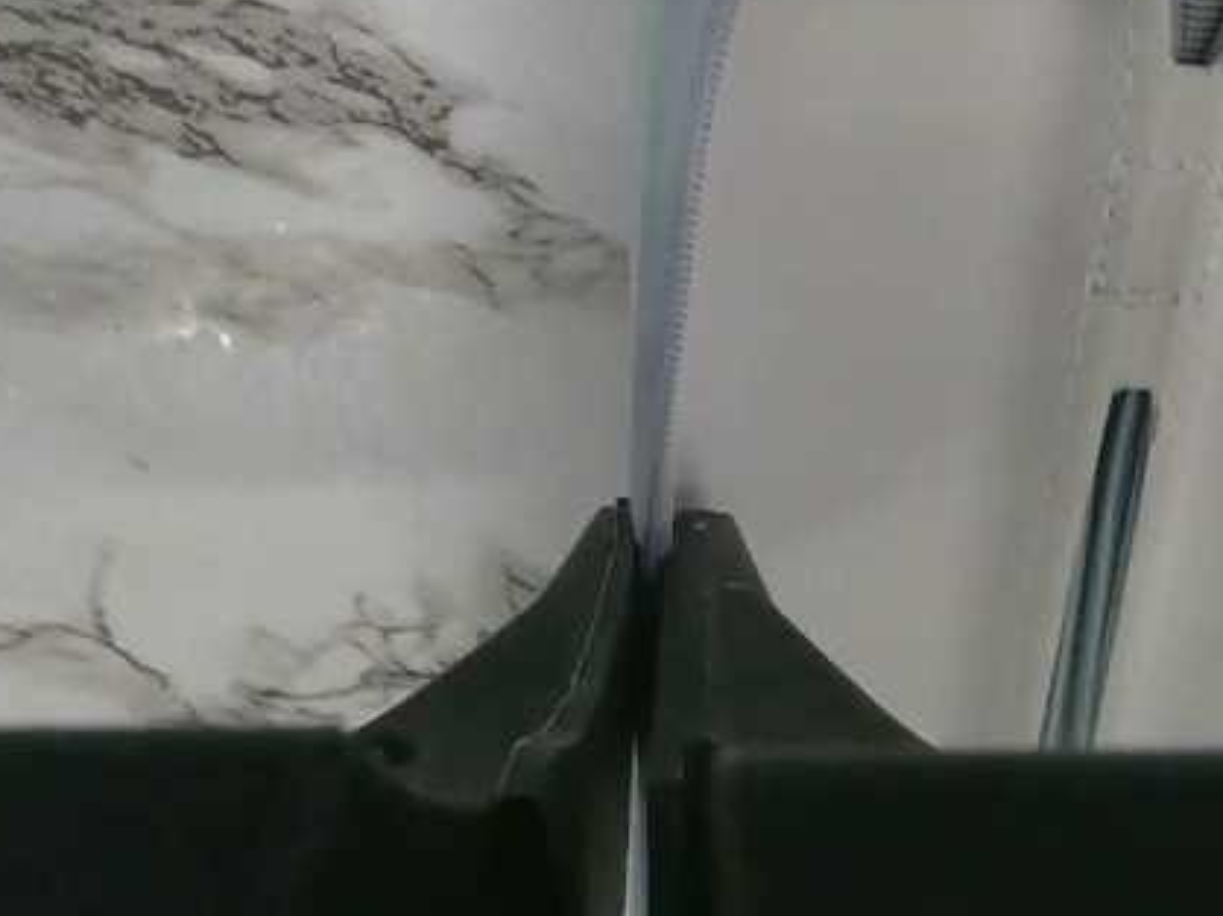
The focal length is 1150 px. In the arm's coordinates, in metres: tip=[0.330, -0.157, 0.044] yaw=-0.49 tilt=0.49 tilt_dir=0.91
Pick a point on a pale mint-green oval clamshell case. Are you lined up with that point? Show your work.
Pale mint-green oval clamshell case: pixel (920, 264)
Going straight down, the gripper lands at: (661, 458)
Offset right in the image ≈ 0.038 m
Offset up in the image ≈ 0.029 m
Image right, in the arm's axes = (cos(yaw), sin(yaw)) = (cos(-0.49), sin(-0.49)) = (0.882, -0.471)
Image up, in the arm's axes = (-sin(yaw), cos(yaw)) = (0.471, 0.882)
Move = offset right × image right + offset up × image up = 0.038 × (0.882, -0.471) + 0.029 × (0.471, 0.882) = (0.047, 0.008) m
New position = tip + move = (0.330, -0.157) + (0.047, 0.008) = (0.377, -0.149) m
Length of the move = √(0.047² + 0.008²) = 0.048 m
Lined up (within 0.02 m)? 0.048 ≥ 0.02, so no
